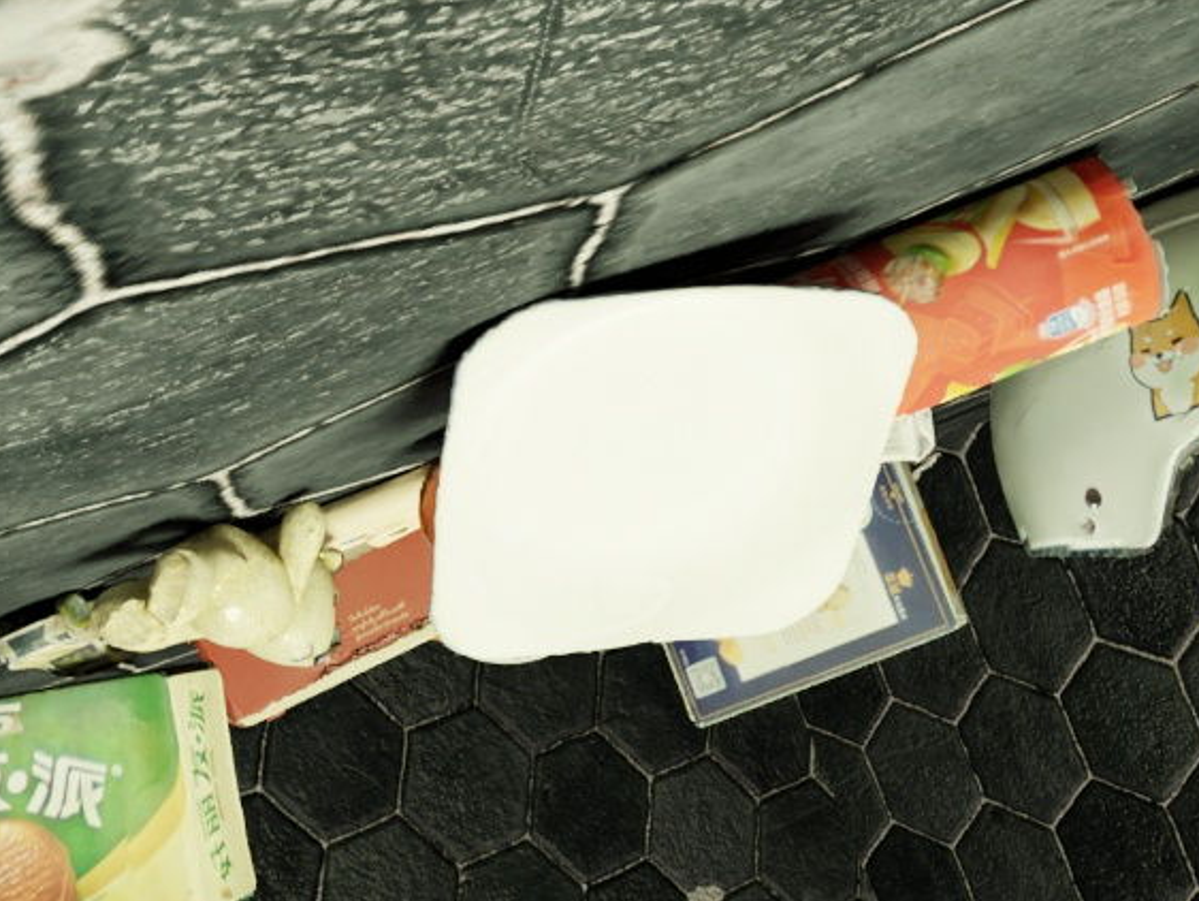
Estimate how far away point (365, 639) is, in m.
1.055
